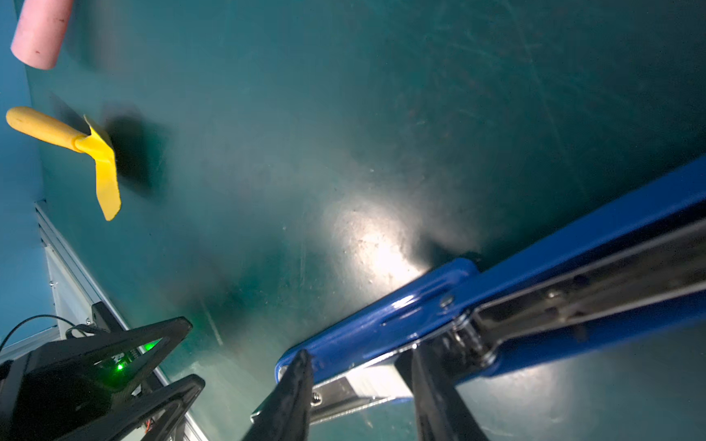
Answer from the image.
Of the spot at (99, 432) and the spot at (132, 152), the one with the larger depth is the spot at (132, 152).
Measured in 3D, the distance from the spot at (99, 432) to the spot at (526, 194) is 21.7 centimeters.
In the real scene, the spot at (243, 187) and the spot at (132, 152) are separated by 14.2 centimeters, point to point.
